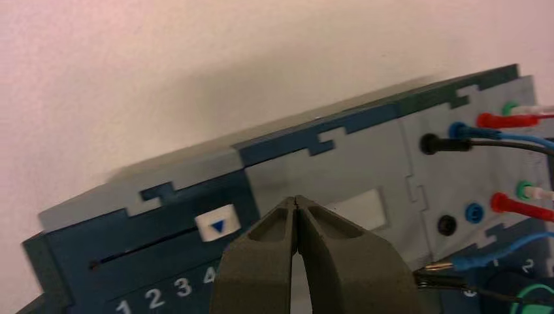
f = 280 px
| the point at <204, 75> z distance from camera | 8.9 in |
| the top slider seen at <217, 226> range from camera | 5.5 in |
| est. distance the point at <43, 152> to the top slider seen at <217, 226> | 6.2 in |
